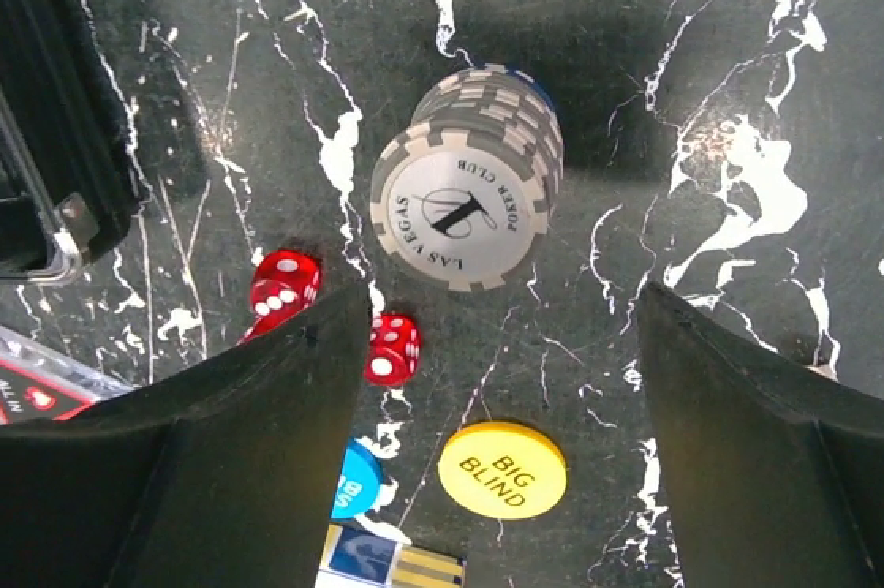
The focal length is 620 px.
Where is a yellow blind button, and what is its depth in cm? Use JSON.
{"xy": [500, 468], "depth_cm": 24.1}
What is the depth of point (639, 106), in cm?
17.3
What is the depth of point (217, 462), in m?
0.072
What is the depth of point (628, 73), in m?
0.169
